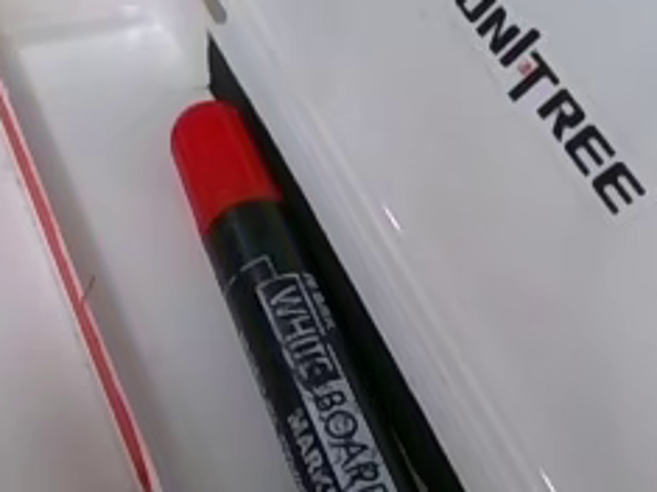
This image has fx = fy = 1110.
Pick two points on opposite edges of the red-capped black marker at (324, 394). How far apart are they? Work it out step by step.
Actual span ~ 1.4 cm
Opposite edges: (273, 416), (358, 380)
Apparent span = sqrt((358 - 273)**2 + (416 - 380)**2) = 92 px
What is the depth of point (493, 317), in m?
0.167
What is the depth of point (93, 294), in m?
0.195
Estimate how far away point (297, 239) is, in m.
0.186
